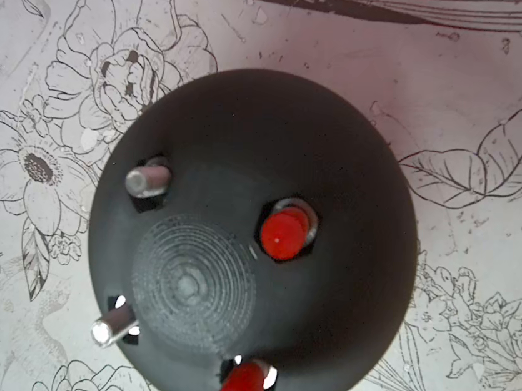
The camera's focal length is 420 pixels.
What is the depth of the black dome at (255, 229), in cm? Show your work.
True span ≈ 8.0 cm
Opposite edges: (232, 360), (283, 72)
Span in pixels = √((283 - 232)² + (360 - 72)²) = 292 px
Distance from the camera = focal length · true span / span in pixels = 420 · 8.0 / 292 = 11.5 cm
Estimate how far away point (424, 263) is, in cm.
20.1
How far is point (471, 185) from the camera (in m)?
0.191
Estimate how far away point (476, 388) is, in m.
0.198
